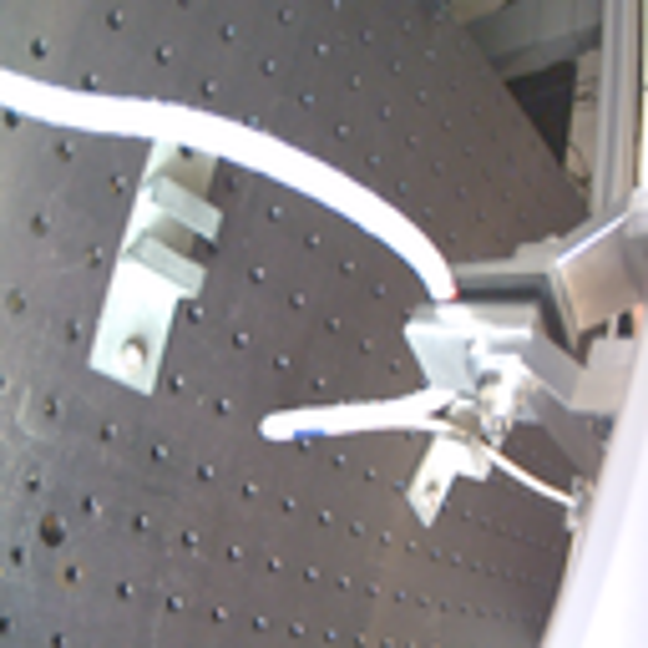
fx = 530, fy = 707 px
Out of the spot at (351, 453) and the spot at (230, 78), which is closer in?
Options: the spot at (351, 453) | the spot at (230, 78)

the spot at (230, 78)

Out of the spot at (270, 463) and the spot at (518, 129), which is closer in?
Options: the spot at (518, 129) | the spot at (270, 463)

the spot at (270, 463)

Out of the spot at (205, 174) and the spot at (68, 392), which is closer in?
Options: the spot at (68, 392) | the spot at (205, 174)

the spot at (68, 392)

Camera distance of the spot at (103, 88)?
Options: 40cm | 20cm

20cm

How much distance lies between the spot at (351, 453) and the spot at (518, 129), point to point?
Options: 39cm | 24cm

24cm

